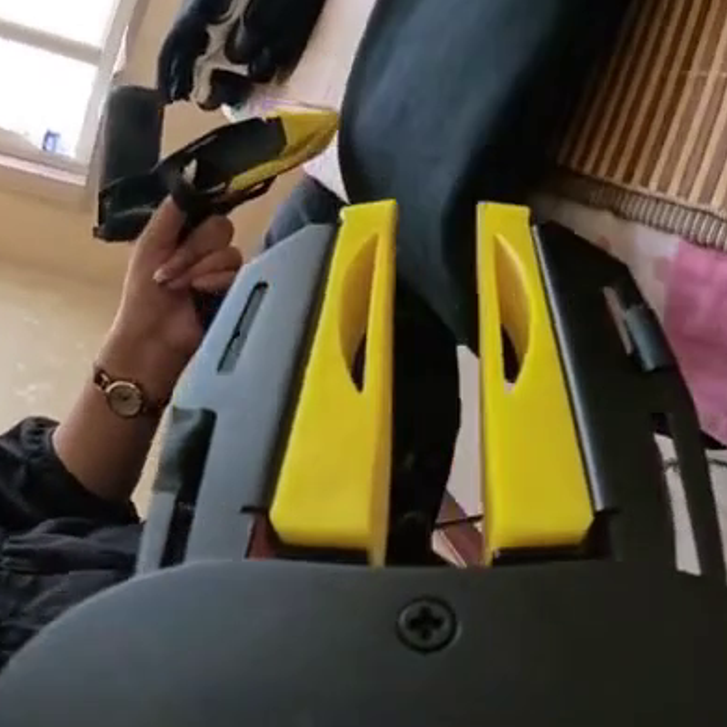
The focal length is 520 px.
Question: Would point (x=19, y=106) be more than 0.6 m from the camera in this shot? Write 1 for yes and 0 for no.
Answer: 1

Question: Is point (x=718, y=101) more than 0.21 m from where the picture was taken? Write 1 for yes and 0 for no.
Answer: 0

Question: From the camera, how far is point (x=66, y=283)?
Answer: 1.59 m.

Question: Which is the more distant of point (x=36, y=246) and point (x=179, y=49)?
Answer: Probably point (x=36, y=246).

